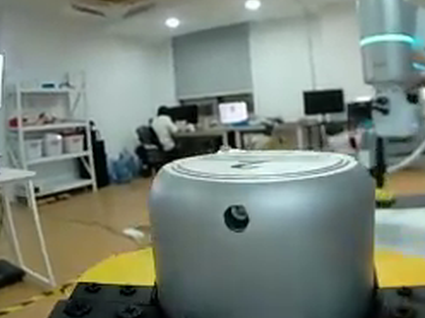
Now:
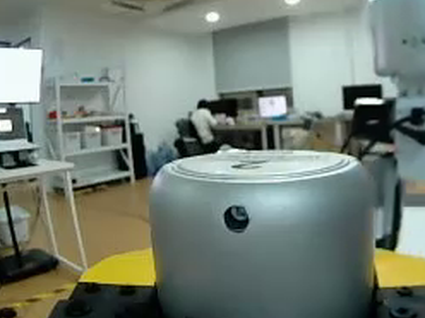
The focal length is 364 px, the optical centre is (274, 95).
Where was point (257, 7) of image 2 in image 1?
[218, 12]
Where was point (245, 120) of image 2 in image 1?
[206, 126]
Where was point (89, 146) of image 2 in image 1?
[51, 154]
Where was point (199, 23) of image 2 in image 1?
[160, 28]
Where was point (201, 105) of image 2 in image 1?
[161, 111]
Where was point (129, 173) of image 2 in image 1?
[91, 181]
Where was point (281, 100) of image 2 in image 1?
[242, 105]
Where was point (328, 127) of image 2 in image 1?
[290, 132]
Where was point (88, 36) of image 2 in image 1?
[48, 42]
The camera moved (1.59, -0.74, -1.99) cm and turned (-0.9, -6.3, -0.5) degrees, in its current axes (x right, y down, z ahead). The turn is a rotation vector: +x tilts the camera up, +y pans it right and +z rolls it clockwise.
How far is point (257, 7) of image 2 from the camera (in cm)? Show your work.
In image 1: (218, 12)
Lens distortion: small
With the camera's turn undone = (218, 12) rotated by (0.9, 6.3, 0.5) degrees = (259, 7)
Shift in x = 259 - 257 = 2 px, too small to triangulate
Depth ≈ 532.7 cm
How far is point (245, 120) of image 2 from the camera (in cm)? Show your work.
In image 1: (206, 126)
Lens distortion: small
With the camera's turn undone = (206, 126) rotated by (0.9, 6.3, 0.5) degrees = (247, 119)
Shift in x = 247 - 245 = 2 px, too small to triangulate
Depth ≈ 560.8 cm
